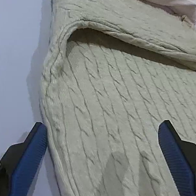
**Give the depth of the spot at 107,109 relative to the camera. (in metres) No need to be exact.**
I'd say 0.14 m.

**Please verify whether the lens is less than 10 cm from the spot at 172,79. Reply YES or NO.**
NO

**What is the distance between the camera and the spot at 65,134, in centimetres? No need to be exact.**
Approximately 12 cm.

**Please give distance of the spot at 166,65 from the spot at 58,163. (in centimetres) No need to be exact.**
~17 cm

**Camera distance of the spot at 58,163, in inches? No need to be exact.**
4 in or so.

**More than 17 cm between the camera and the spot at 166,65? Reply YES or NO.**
YES

